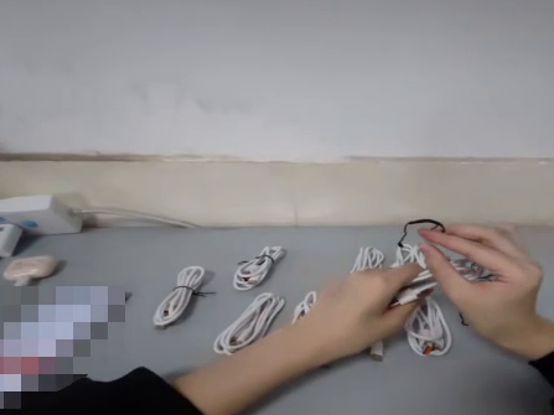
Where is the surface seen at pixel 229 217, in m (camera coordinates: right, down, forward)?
(-0.062, 0.020, 0.589)

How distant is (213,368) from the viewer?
25.3 cm

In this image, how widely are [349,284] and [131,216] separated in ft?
1.412

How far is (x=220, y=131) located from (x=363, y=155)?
18.3cm

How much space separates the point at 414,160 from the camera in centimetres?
50.5

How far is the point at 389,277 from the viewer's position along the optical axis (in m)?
0.270

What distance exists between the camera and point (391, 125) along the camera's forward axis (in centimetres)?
49.6

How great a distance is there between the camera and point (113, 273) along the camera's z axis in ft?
1.641

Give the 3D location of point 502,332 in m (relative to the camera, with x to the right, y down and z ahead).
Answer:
(0.153, 0.112, 0.230)

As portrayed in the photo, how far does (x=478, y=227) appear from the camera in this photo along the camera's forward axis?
24.8cm

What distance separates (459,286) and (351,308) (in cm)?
7.8

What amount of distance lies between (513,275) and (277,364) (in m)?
0.172

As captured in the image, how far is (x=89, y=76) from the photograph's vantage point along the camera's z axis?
0.540m

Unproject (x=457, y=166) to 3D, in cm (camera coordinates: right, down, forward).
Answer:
(24.4, -7.6, 50.2)

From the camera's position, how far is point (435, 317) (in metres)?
0.334

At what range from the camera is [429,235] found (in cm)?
25.6
